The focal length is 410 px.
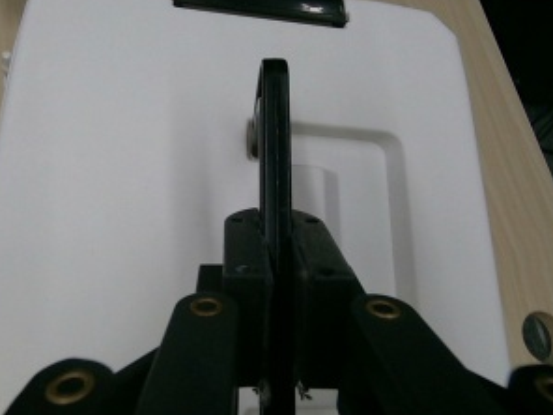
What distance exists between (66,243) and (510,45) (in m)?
1.457

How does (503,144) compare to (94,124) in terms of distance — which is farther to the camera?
(503,144)

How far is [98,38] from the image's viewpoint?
0.435 feet

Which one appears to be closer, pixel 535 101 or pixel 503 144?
pixel 503 144

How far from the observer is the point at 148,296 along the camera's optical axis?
105 mm

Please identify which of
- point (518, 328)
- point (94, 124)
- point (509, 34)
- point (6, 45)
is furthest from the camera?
point (509, 34)

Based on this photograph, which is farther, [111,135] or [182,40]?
[182,40]

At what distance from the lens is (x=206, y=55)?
5.68 inches

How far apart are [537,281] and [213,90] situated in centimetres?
43.2

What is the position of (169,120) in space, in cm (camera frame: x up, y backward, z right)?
(2.8, -12.9, -3.5)

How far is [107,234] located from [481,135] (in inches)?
18.85

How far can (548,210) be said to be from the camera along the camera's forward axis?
47.9cm

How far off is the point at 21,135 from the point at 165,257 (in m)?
0.056

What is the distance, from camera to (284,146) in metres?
0.091

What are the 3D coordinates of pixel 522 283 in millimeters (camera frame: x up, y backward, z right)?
(-76, -438, 245)

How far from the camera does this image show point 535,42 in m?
1.252

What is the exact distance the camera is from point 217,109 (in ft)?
0.449

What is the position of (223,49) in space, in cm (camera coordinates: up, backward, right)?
(5.8, -14.8, -2.0)

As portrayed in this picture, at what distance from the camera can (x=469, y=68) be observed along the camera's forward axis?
1.699 feet

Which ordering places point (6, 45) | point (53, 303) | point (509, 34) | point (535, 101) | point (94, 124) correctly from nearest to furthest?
point (53, 303)
point (94, 124)
point (6, 45)
point (509, 34)
point (535, 101)

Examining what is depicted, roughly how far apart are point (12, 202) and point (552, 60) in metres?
1.560

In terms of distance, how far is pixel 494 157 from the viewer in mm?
483
